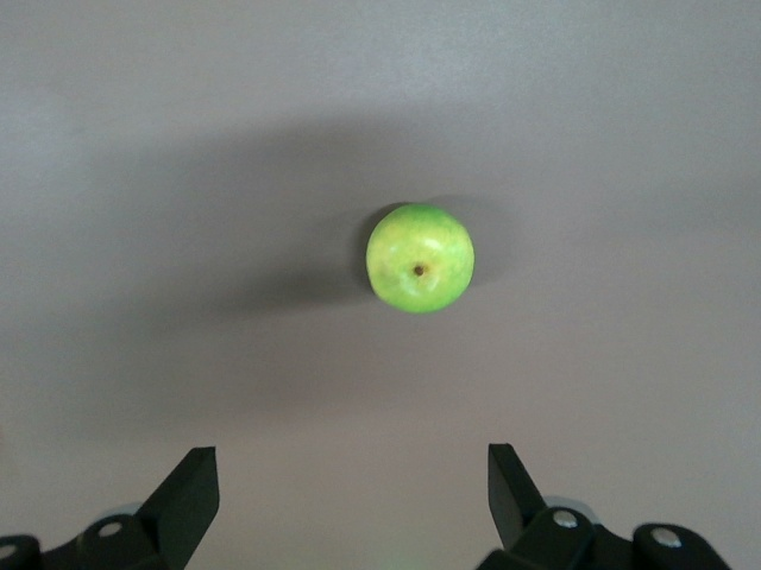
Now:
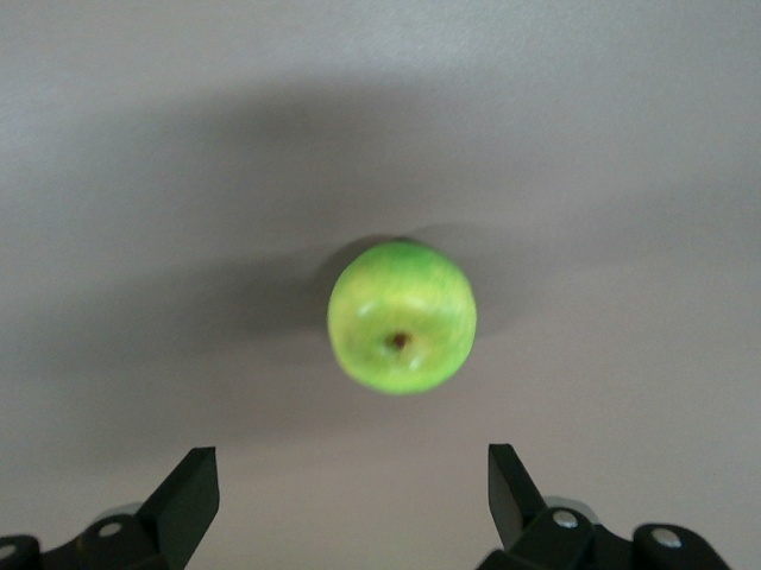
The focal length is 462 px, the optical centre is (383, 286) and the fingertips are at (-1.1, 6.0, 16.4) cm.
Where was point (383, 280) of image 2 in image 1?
[408, 225]
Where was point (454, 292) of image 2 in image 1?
[458, 235]
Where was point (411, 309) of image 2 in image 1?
[428, 246]
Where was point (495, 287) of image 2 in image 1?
[488, 243]
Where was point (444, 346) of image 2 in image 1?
[450, 273]
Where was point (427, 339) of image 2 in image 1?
[438, 268]
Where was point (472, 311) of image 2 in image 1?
[471, 251]
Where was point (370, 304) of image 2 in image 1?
[399, 242]
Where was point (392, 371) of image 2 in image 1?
[413, 293]
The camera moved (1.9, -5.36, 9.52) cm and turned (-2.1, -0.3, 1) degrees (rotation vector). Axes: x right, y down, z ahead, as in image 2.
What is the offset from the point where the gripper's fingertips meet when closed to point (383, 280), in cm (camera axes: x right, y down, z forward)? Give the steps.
Same point in image 1: (408, 225)
Lens distortion: small
Corrected for the turn = (408, 225) rotated by (2.1, 0.3, -1) degrees = (409, 207)
Disparity in y = 207 - 280 = -73 px
Pixels from centre = 207 - 286 = -79 px
Depth = (focal length × move down - pixels from centre × move ahead) / disparity = (462 × (-5.36) - (-79) × 9.52) / (-73) = (-2476.32 - (-752.08)) / (-73) = -1724.24 / (-73) = 23.6 cm
Right of the camera = (x - centre x) × depth / focal length = (383 - 383) × 23.6 / 462 = 0.0 cm
Down from the camera = (y - centre y) × depth / focal length = (280 - 286) × 23.6 / 462 = -0.3 cm
From the fingertips = (right, down, depth) - fingertips = (0.0, -0.3, 23.6) - (-1.1, 6.0, 16.4) = (1.1, -6.3, 7.2) cm
Would closing now pinch that exact spot? no
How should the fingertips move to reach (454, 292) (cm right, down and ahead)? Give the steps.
Same point in image 1: (458, 235)
Lens distortion: small
Corrected for the turn = (458, 235) rotated by (2.1, 0.3, -1) degrees = (460, 216)
Disparity in y = 216 - 292 = -76 px
Pixels from centre = 216 - 286 = -70 px
Depth = (focal length × move down - pixels from centre × move ahead) / disparity = (462 × (-5.36) - (-70) × 9.52) / (-76) = (-2476.32 - (-666.4)) / (-76) = -1809.92 / (-76) = 23.8 cm
Right of the camera = (x - centre x) × depth / focal length = (454 - 383) × 23.8 / 462 = 3.7 cm
Down from the camera = (y - centre y) × depth / focal length = (292 - 286) × 23.8 / 462 = 0.3 cm
From the fingertips = (right, down, depth) - fingertips = (3.7, 0.3, 23.8) - (-1.1, 6.0, 16.4) = (4.8, -5.7, 7.4) cm
Would closing now pinch that exact spot? no
